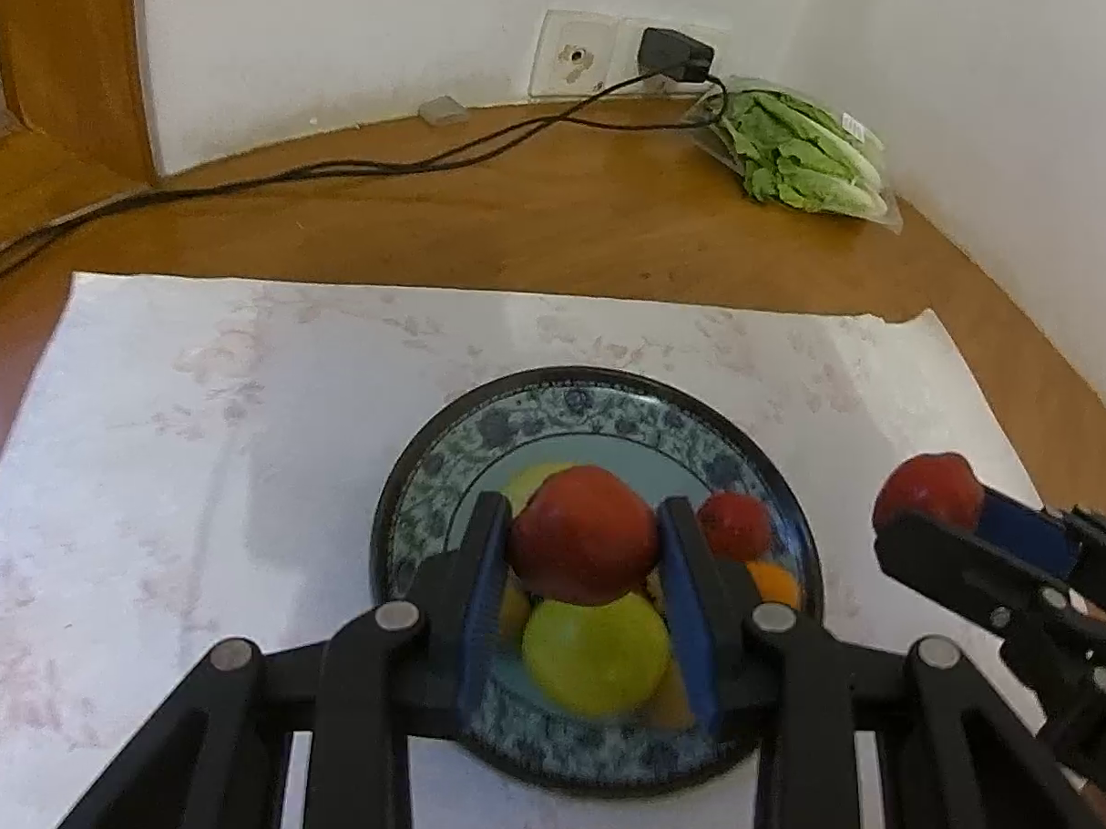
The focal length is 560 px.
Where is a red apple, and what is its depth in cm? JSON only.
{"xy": [584, 542], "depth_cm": 10.0}
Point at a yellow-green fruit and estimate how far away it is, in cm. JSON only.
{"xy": [596, 656], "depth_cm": 14.2}
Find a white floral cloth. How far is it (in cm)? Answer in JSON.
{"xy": [192, 437], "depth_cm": 19.3}
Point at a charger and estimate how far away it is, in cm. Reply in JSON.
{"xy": [674, 55], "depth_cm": 46.7}
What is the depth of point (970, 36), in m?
0.448
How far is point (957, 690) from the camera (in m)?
0.054
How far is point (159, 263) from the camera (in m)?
0.258
